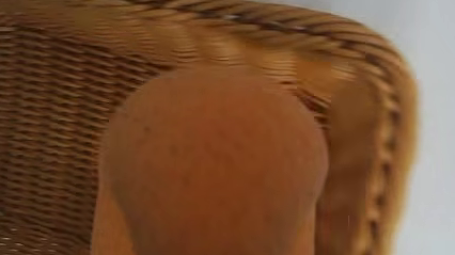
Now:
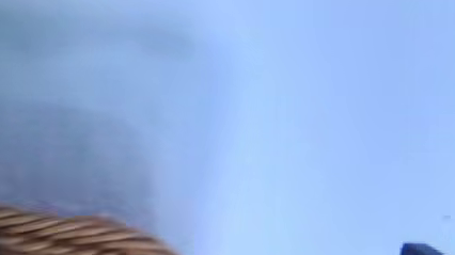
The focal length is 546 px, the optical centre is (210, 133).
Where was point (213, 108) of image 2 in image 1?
out of view
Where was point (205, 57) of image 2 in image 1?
out of view
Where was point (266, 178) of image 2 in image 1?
[453, 41]
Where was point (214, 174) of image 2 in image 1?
[394, 34]
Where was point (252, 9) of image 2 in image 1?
out of view
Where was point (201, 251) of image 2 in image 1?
hidden
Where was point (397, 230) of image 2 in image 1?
out of view
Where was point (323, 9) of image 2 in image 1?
out of view
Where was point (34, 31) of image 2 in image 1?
out of view
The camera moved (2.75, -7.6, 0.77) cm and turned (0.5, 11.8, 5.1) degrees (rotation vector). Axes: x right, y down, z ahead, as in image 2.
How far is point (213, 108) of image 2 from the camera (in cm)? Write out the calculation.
Match in image 1: out of view, so can't triangulate
Depth by eye ≈ 28.9 cm
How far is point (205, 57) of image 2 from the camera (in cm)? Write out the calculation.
Match in image 1: out of view, so can't triangulate
Depth by eye ≈ 28.7 cm
